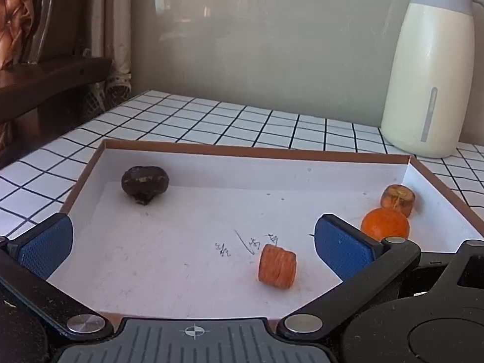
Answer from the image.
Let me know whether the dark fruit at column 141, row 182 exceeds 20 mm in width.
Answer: Yes
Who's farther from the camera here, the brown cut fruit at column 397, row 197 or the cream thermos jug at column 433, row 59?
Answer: Looks like the cream thermos jug.
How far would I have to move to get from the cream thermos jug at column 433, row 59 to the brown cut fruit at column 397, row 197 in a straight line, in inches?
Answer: Somewhere around 9.1 in.
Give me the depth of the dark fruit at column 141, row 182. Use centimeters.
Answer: 32.1 cm from the camera.
